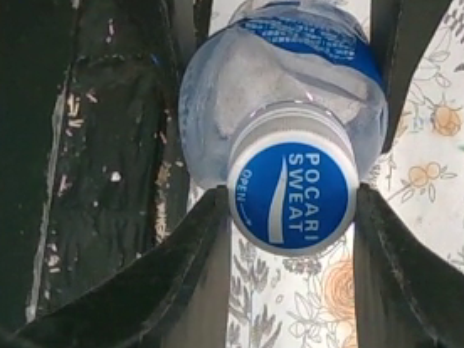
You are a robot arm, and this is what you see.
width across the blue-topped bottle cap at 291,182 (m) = 0.03
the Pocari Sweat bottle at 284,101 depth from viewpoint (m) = 0.16
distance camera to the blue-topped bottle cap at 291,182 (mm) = 143
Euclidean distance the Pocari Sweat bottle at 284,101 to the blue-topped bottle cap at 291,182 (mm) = 26
